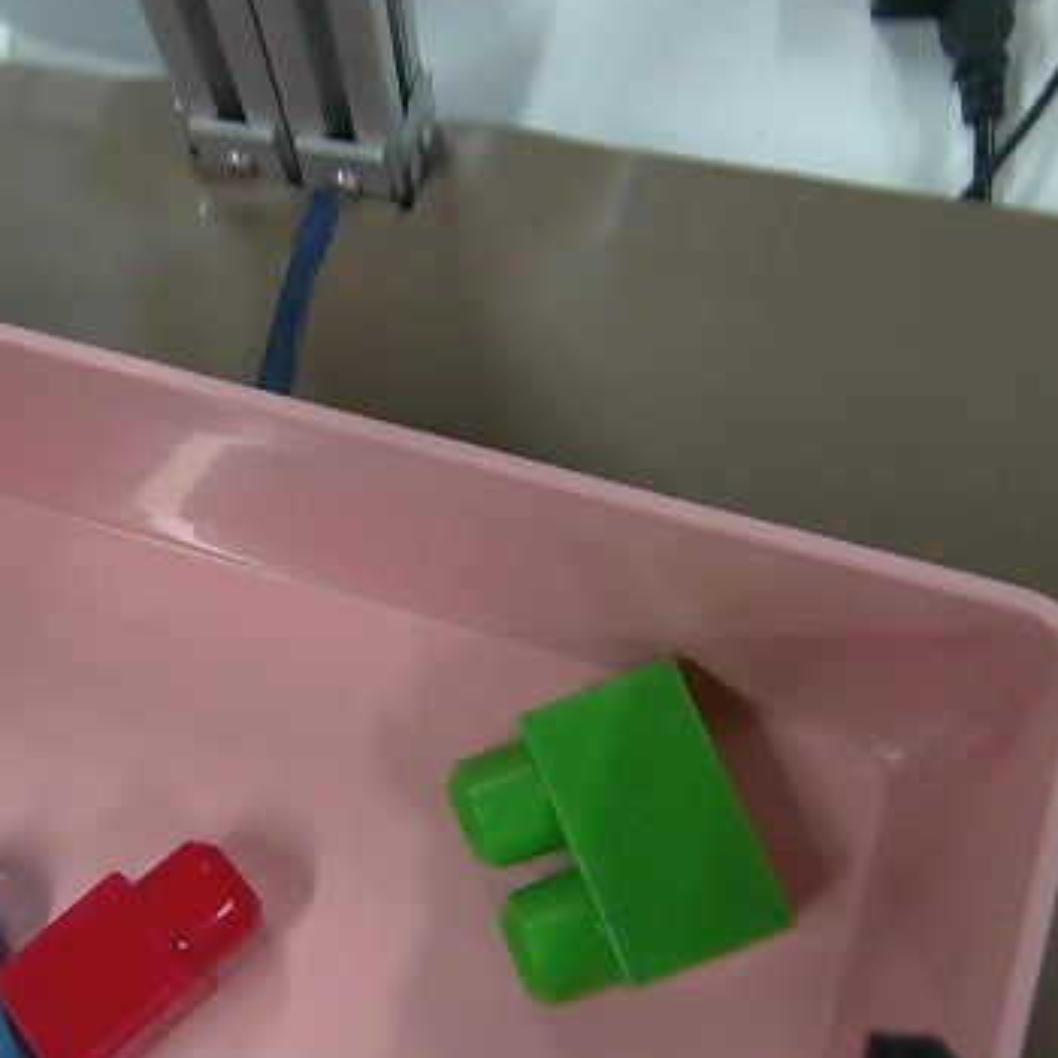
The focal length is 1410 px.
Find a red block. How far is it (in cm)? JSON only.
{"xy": [122, 965], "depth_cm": 30.8}
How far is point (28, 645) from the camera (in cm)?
37.0
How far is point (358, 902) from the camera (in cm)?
33.8
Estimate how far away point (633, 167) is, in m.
0.39
